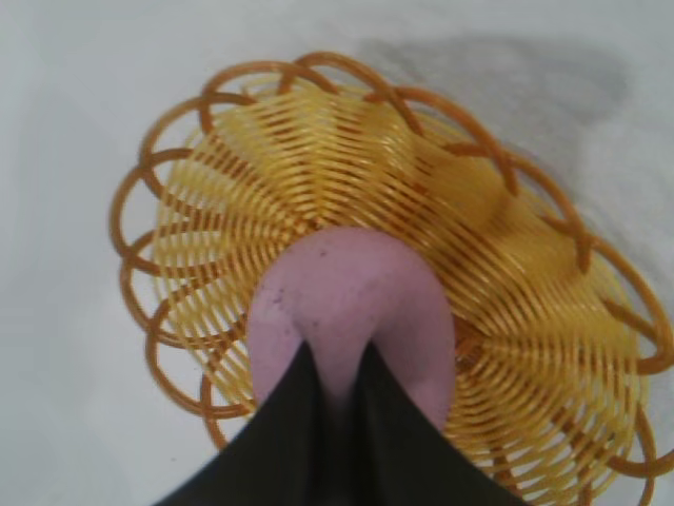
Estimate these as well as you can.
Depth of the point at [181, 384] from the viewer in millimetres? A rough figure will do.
242
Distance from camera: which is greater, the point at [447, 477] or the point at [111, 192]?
point at [111, 192]
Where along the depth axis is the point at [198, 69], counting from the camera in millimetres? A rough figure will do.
216
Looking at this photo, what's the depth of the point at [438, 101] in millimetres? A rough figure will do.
188
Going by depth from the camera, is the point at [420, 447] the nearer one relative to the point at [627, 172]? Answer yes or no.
yes
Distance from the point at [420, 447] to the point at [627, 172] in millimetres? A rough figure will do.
139
